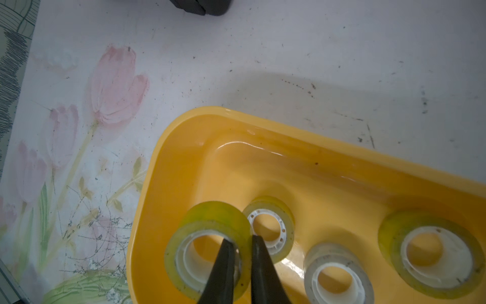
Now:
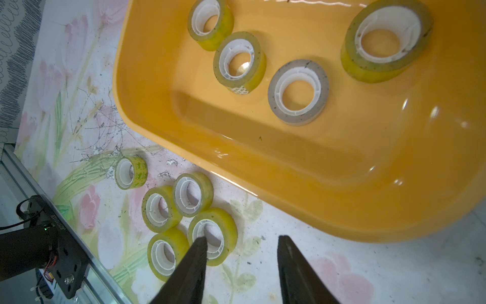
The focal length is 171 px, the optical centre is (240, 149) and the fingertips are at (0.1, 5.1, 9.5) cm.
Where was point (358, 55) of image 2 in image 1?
[406, 271]
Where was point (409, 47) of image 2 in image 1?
[462, 277]
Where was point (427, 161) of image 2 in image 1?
out of view
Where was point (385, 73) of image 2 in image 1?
[436, 295]
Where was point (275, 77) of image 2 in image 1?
[312, 260]
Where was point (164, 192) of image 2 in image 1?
out of view
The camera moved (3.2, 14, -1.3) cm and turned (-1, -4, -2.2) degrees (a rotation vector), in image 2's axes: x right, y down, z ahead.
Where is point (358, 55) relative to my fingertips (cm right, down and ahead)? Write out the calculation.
Same point in image 1: (406, 271)
Lens distortion: small
Without the rotation = (406, 271) rotated by (1, 4, 2.2) degrees = (423, 282)
Shift in y = 282 − 55 = 227 px
Pixels from centre = 282 − 149 = 133 px
Depth = (focal length × move down − pixels from centre × move ahead) ÷ shift = (171 × 14 − 133 × (-1.3)) ÷ 227 = (2394 − (-172.9)) ÷ 227 = 2566.9 ÷ 227 = 11.3 cm
Right of the camera ≈ 7.9 cm
Down from the camera ≈ -5.8 cm
Offset = (right, down, depth) − fingertips = (7.9, -5.8, 11.3) − (0.1, 5.1, 9.5) = (7.8, -10.9, 1.8) cm
Between the fingers? no
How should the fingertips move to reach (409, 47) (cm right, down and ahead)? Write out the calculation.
Same point in image 1: (462, 277)
Lens distortion: small
Without the rotation = (462, 277) rotated by (1, 4, 2.2) degrees = (488, 294)
Shift in y = 294 − 47 = 247 px
Pixels from centre = 294 − 149 = 145 px
Depth = (focal length × move down − pixels from centre × move ahead) ÷ shift = (171 × 14 − 145 × (-1.3)) ÷ 247 = (2394 − (-188.5)) ÷ 247 = 2582.5 ÷ 247 = 10.5 cm
Right of the camera ≈ 10.5 cm
Down from the camera ≈ -5.9 cm
Offset = (right, down, depth) − fingertips = (10.5, -5.9, 10.5) − (0.1, 5.1, 9.5) = (10.4, -11.0, 1.0) cm
Between the fingers? no
